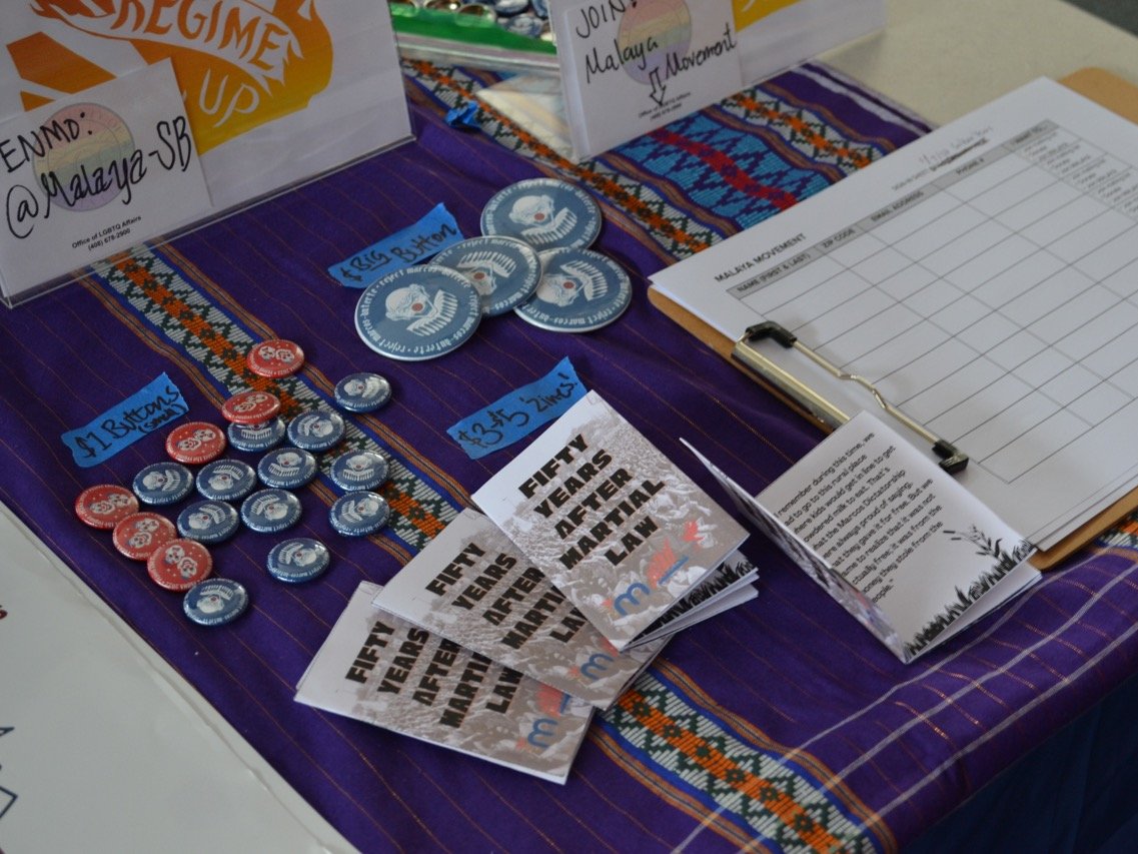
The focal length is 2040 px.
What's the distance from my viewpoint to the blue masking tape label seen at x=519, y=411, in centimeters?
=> Its depth is about 92.2 cm.
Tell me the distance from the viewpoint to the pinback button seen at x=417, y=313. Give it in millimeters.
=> Roughly 959 mm.
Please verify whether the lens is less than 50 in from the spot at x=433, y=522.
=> Yes.
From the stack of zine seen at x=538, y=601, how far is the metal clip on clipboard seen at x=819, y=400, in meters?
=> It comes to 0.163 m.
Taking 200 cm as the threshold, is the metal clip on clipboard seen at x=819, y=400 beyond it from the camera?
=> No.
